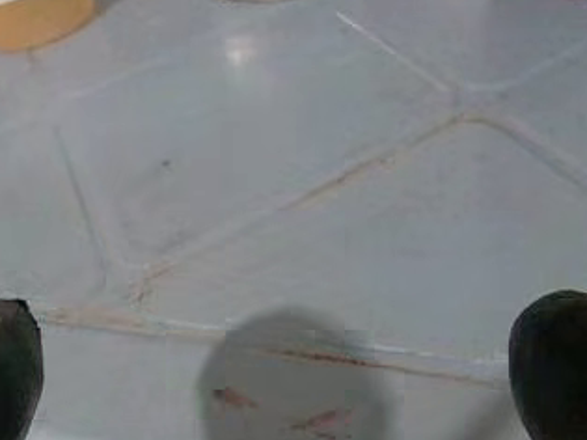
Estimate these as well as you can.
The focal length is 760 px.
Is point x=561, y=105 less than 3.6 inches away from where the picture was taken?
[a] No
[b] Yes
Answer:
[a] No
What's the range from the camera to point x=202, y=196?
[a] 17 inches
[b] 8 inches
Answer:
[b] 8 inches
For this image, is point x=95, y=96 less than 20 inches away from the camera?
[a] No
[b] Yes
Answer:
[b] Yes
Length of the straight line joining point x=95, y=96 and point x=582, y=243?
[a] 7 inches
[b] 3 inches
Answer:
[a] 7 inches
